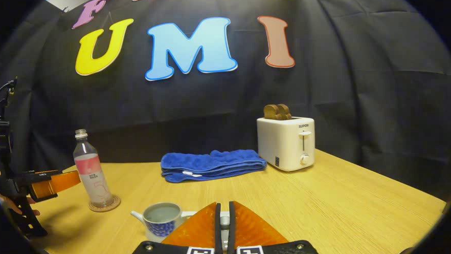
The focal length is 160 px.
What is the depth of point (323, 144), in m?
0.67
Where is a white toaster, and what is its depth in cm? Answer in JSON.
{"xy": [287, 135], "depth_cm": 42.9}
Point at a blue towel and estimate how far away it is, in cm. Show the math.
Position in the image: (198, 167)
Endpoints: (161, 168), (266, 162)
Span in pixels = sqrt((266 - 161)^2 + (168 - 162)^2) = 105 px
Actual span: about 33.0 cm
Depth = focal length * actual span / span in pixels = 160 * 33.0 / 105 = 50.3 cm
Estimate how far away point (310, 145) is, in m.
0.43
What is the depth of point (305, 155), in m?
0.43
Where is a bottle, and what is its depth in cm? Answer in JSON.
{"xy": [85, 154], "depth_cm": 25.0}
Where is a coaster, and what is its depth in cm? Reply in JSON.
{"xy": [114, 204], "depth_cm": 28.6}
